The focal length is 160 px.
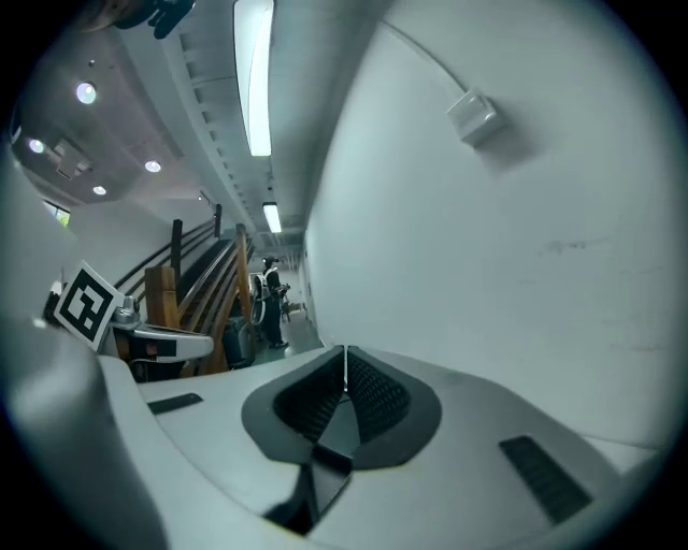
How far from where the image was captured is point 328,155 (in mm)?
1246

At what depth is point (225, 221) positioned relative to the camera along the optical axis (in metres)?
5.059

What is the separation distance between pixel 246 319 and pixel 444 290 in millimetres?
2850

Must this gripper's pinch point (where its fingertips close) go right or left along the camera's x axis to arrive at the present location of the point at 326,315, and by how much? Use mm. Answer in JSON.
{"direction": "left", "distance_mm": 236}

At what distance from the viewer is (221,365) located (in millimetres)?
1500

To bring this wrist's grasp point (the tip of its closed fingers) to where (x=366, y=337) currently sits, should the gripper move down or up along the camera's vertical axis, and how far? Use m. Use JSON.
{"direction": "down", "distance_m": 0.334}

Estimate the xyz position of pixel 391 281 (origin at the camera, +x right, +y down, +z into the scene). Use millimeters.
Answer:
(177, 41, 602)

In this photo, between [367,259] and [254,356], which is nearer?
[367,259]

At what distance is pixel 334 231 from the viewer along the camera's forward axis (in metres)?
1.299

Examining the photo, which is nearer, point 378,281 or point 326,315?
point 378,281

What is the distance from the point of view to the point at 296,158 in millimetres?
1752

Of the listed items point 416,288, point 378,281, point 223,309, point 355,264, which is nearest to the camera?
point 416,288

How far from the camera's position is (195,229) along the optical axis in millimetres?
3416

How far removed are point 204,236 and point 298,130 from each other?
181.76 inches

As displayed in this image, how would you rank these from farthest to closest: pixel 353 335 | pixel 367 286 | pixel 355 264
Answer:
pixel 353 335
pixel 355 264
pixel 367 286

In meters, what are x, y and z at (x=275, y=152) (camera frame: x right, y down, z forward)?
(-0.810, -1.392, 1.567)

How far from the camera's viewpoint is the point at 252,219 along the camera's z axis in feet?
10.780

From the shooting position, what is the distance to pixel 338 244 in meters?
1.245

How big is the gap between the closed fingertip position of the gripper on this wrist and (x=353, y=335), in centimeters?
108.5

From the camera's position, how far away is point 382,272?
2.182 feet

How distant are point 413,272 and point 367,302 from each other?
40.2 centimetres

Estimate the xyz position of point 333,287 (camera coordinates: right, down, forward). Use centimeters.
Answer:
(-10.7, 15.3, 151.8)

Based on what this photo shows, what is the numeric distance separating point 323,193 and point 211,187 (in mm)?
1529

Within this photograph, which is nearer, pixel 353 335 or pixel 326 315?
pixel 353 335

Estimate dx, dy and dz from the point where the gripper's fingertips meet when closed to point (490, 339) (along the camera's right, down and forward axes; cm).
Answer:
(30.8, 9.0, 14.8)

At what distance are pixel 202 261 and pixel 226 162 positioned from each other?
328.9 centimetres

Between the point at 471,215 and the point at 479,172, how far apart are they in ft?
0.298
